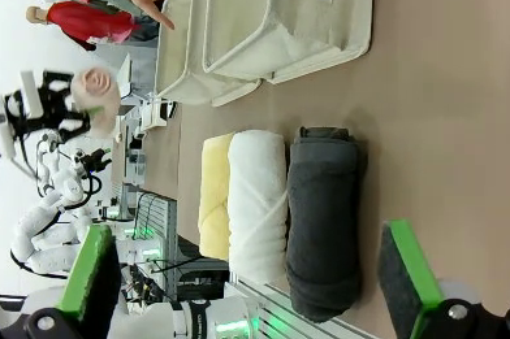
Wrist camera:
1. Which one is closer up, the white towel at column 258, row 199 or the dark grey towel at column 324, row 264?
The dark grey towel
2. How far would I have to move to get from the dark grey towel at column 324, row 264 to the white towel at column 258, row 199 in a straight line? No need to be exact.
19cm
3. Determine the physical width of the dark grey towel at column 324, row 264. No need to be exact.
7cm
